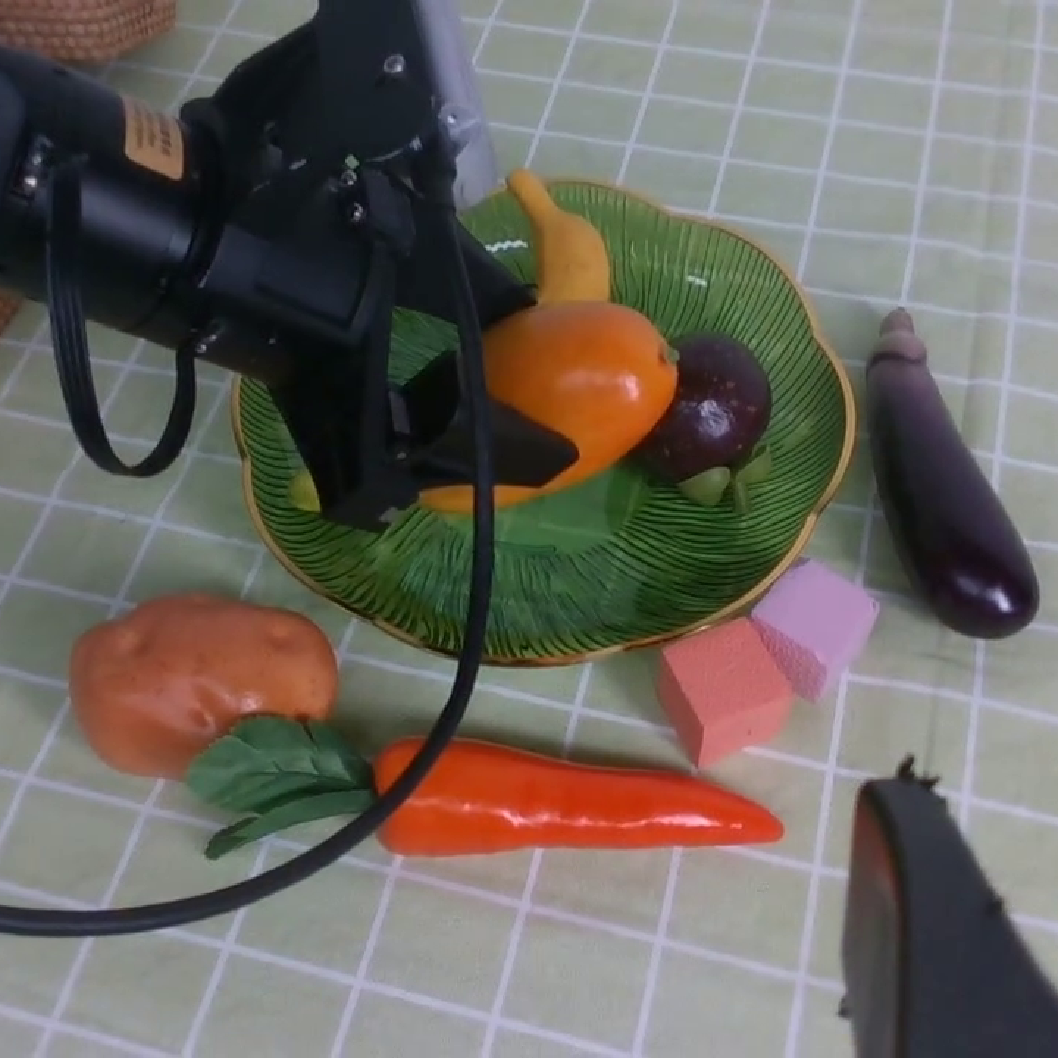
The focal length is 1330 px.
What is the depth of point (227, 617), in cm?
47.5
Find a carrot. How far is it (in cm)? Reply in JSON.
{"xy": [504, 798], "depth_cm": 45.7}
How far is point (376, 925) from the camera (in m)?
0.467
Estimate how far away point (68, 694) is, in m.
0.522
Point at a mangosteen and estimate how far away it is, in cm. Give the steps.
Pixel: (694, 453)
Edges: (687, 495), (743, 345)
Apparent span = √((743 − 687)² + (495 − 345)²) = 160 px
Physical span ≈ 6.3 cm
Distance = focal length × physical span / apparent span = 1330 × 6.3 / 160 = 52.4 cm
